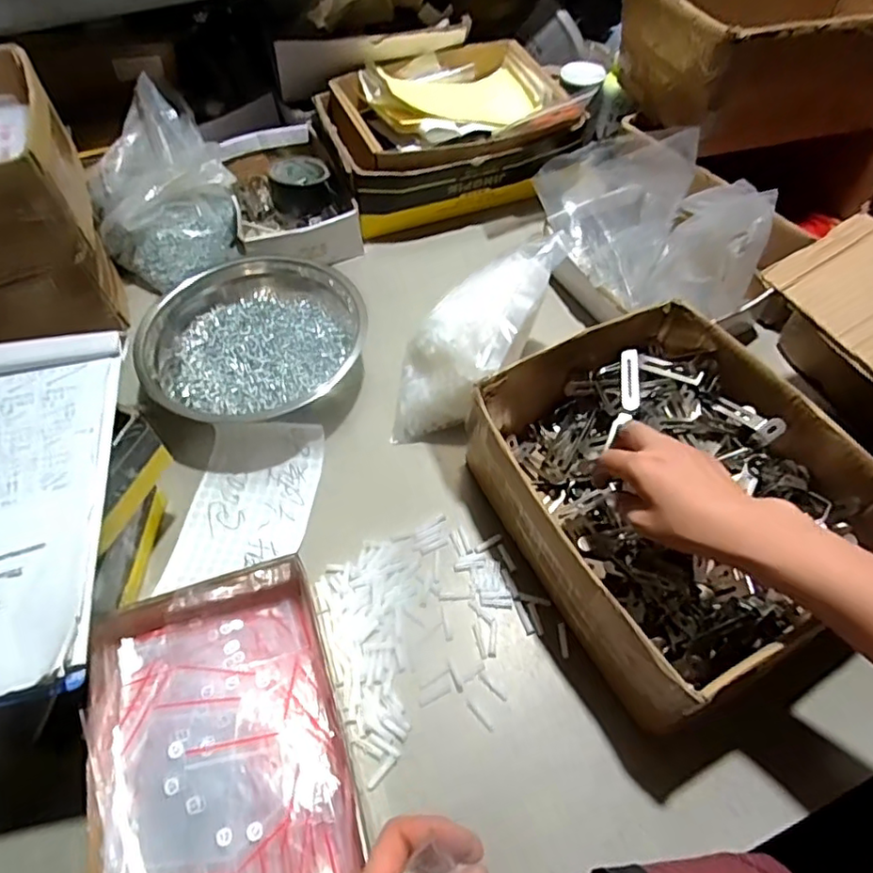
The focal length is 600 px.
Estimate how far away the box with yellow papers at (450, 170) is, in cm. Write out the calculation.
Edges: (336, 163), (585, 97)
Actual size ≈ 37.5 cm
Size in the image = √((585 - 336)² + (163 - 97)²) = 258 px
Distance from the camera = focal length × actual size / size in the image = 600 × 37.5 / 258 = 87.2 cm
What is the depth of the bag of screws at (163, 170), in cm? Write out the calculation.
Edges: (146, 75), (146, 288)
Actual size ≈ 27.9 cm
Size in the image = 288 - 75 = 213 px
Distance from the camera = focal length × actual size / size in the image = 600 × 27.9 / 213 = 78.6 cm
